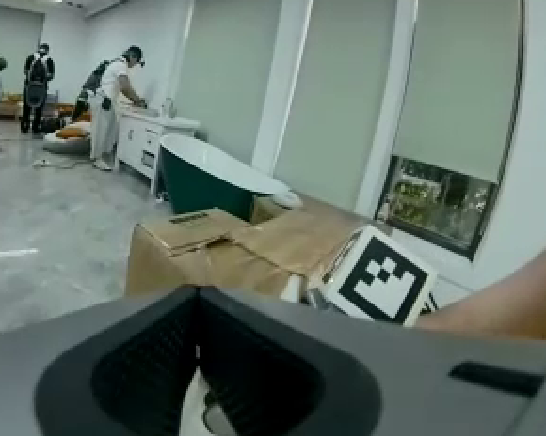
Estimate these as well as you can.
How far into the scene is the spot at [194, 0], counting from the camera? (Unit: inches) 110.2 in.
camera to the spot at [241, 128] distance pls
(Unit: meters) 2.769 m.
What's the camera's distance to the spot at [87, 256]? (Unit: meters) 1.499 m.
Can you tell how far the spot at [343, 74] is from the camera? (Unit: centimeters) 210.9 cm.
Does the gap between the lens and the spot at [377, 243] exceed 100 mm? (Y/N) Y.
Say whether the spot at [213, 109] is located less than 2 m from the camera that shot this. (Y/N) N.
